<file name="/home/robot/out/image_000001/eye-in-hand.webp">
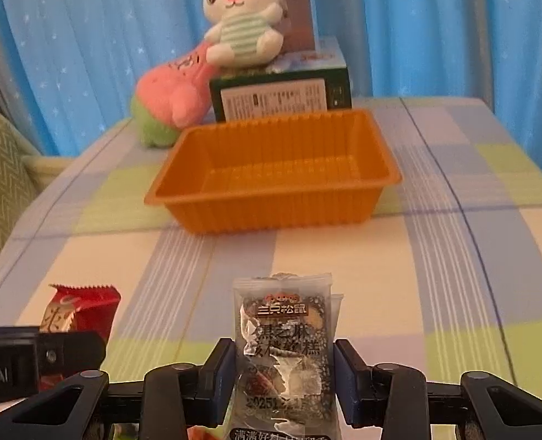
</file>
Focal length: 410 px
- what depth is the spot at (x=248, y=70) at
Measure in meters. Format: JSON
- {"answer_m": 0.592}
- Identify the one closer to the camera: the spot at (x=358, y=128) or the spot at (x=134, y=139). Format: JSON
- {"answer": "spot at (x=358, y=128)"}
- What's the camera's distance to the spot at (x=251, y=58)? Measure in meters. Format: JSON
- {"answer_m": 0.585}
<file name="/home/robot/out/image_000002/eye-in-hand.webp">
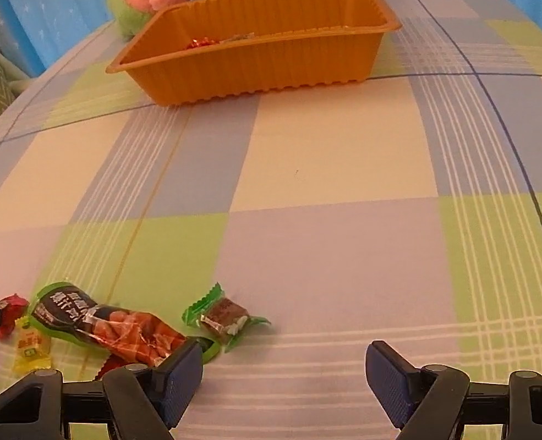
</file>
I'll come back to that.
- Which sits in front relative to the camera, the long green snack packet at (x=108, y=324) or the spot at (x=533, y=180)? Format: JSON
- {"answer": "long green snack packet at (x=108, y=324)"}
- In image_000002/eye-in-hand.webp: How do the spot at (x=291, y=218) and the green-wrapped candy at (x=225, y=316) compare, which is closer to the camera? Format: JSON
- {"answer": "green-wrapped candy at (x=225, y=316)"}
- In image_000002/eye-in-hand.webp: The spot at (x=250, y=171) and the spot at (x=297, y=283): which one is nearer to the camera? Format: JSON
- {"answer": "spot at (x=297, y=283)"}
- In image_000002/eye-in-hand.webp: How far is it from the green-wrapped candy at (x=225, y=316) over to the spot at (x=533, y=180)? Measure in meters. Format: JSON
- {"answer_m": 0.238}
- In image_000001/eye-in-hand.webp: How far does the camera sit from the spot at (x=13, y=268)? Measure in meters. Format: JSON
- {"answer_m": 0.498}
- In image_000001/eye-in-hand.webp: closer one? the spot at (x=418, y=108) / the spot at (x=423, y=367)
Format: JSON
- {"answer": "spot at (x=423, y=367)"}
